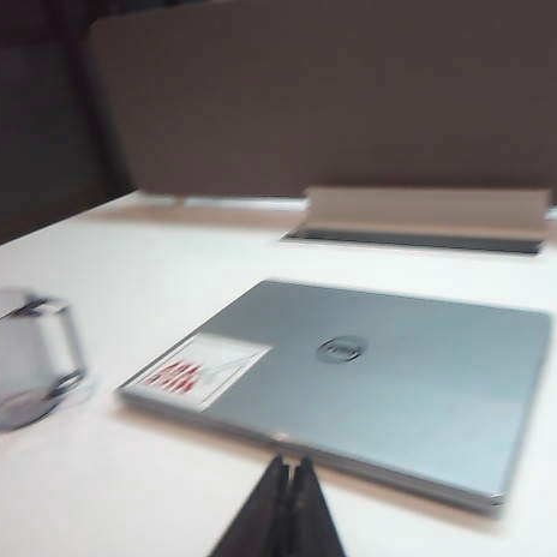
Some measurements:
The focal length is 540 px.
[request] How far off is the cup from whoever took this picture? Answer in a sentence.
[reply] The camera is 44 cm from the cup.
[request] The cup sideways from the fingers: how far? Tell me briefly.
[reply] 26 cm to the left, more or less.
